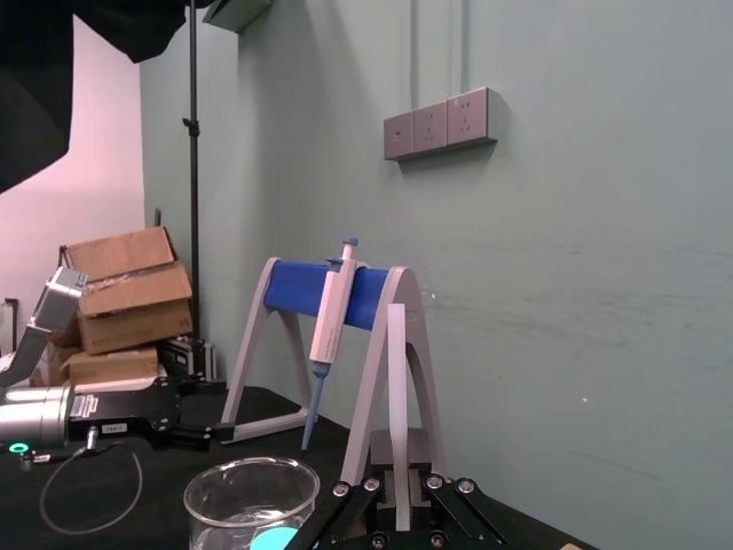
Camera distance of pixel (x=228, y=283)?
The camera is 5.5 feet from pixel (x=228, y=283).
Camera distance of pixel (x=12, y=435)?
The camera is 1.3 feet from pixel (x=12, y=435).
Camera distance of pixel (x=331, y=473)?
The camera is 1.9 feet from pixel (x=331, y=473).
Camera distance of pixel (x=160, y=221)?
The camera is 7.6 feet from pixel (x=160, y=221).
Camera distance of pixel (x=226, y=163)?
The camera is 5.4 feet from pixel (x=226, y=163).
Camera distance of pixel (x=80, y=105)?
The camera is 7.6 feet from pixel (x=80, y=105).
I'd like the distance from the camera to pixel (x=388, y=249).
3.3 feet or so.
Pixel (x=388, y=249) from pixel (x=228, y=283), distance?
Roughly 2.9 feet in a straight line.
